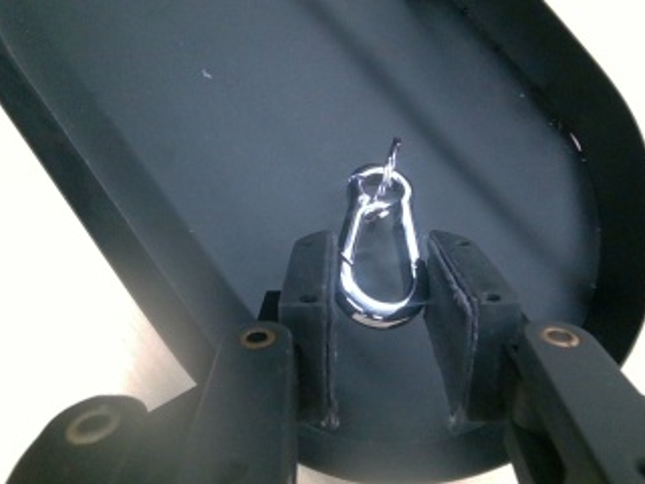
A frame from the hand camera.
> Looking at this photo, what's the depth of the tray at 119,251?
16.2 cm
> From this vantage point, how far off is the spot at 502,303?
7.3 cm
> does the spot at 277,386 sit further than 3 cm away from the lens
Answer yes or no.
yes
> How far from the camera would you say the spot at 166,73 is?
16.9 cm
> How much distance separates the camera from the spot at 446,243?
9.7 cm
> what is distance of the spot at 142,95 to the camera
16.9 cm
> Tell me how far it is between the spot at 277,386 and the spot at 166,73.
14.7 cm
> Measure the straight-line distance from the spot at 142,95 to the tray at 119,251.
5.9 cm
